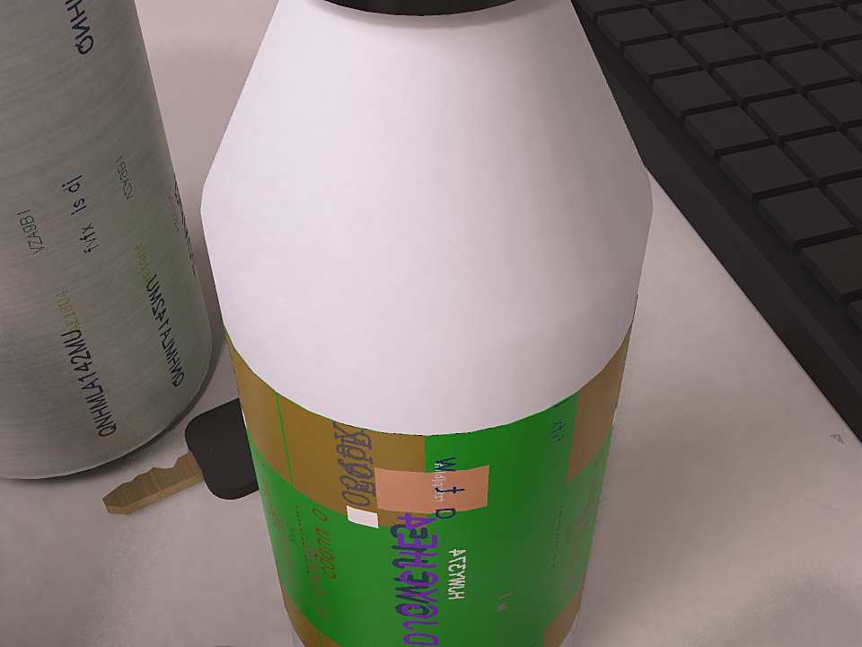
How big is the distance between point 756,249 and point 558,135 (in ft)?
0.509

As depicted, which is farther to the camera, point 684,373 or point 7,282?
point 684,373

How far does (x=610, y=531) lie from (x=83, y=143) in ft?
0.403

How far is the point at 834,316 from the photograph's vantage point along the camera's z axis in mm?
228

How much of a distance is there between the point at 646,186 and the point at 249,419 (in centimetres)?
5.9

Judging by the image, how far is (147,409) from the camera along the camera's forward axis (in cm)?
21.2

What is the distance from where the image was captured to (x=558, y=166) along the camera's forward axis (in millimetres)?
104

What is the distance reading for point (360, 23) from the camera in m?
0.096

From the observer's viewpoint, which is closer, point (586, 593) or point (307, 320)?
point (307, 320)

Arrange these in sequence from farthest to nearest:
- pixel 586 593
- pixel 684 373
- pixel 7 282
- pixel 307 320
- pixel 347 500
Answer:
pixel 684 373, pixel 586 593, pixel 7 282, pixel 347 500, pixel 307 320

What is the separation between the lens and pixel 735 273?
9.93 inches

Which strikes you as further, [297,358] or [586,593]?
[586,593]

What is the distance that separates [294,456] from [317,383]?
0.058 ft

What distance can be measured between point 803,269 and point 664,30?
0.105 metres

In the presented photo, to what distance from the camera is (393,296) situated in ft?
0.339

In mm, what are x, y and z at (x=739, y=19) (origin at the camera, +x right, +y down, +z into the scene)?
(94, -93, 313)

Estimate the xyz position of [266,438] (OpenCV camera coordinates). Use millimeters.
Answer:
(-21, 15, 131)

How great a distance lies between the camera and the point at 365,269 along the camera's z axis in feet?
0.338

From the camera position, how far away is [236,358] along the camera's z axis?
0.413ft

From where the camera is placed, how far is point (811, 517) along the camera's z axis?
207 millimetres

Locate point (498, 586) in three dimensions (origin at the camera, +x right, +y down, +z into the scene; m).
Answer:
(0.009, 0.036, 0.141)

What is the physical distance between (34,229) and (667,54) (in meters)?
0.197

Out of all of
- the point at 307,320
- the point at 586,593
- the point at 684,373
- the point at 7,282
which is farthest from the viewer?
the point at 684,373
